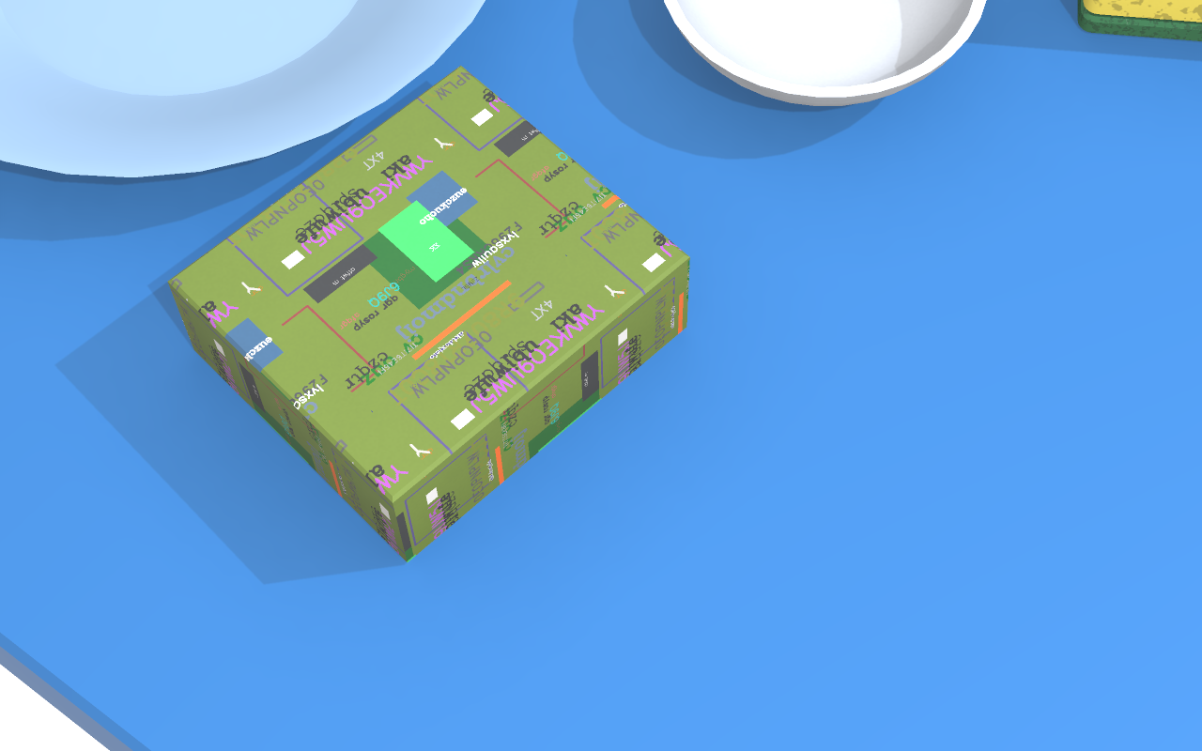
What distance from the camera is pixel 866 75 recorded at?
467 mm

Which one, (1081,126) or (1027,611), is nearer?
(1027,611)

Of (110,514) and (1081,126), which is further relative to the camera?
(1081,126)

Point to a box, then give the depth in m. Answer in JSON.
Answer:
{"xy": [434, 307], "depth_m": 0.405}

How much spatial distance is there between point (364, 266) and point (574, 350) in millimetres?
50

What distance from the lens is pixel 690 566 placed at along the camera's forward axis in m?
0.41

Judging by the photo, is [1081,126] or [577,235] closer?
[577,235]

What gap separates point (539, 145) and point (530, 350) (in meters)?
0.05

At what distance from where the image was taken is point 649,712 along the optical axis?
15.39 inches

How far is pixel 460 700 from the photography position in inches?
15.47

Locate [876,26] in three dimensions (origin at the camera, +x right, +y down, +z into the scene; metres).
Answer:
(0.069, -0.087, 0.476)

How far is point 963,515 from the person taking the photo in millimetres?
412

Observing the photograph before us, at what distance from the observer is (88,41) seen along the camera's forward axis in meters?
0.48

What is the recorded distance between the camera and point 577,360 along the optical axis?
15.90 inches

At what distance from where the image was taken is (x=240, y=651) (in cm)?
39.9

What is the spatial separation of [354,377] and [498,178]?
58 mm

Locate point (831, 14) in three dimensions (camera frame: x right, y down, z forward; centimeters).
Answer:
(5.8, -9.1, 47.8)

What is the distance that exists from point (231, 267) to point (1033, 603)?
185mm
